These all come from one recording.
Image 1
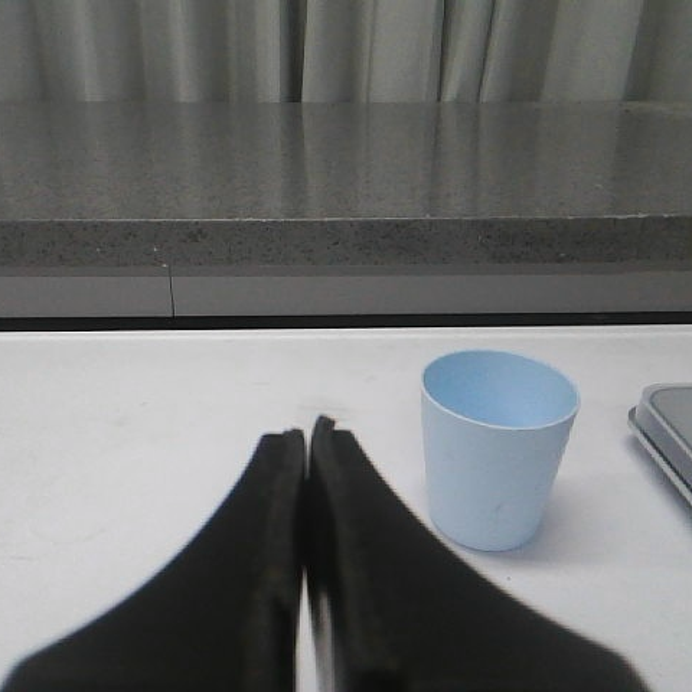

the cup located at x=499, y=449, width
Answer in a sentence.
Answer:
It's about 2.6 in across.
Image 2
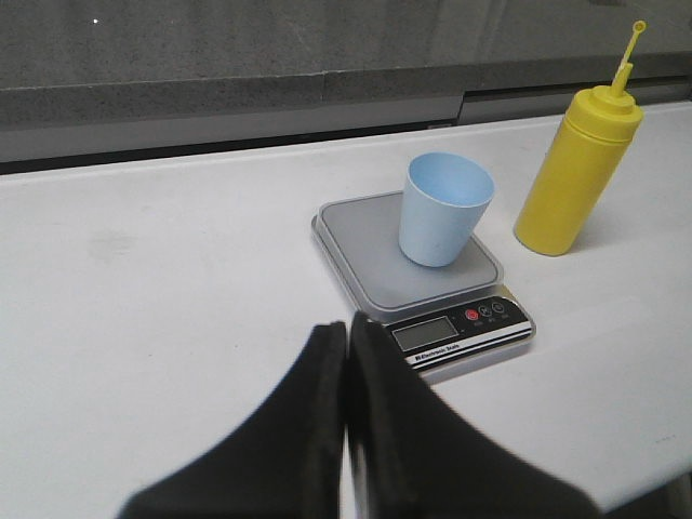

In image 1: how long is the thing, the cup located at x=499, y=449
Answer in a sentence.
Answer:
My estimate is 4.1 in.
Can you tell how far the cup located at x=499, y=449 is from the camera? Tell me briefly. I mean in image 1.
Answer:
Estimated at 12.9 in.
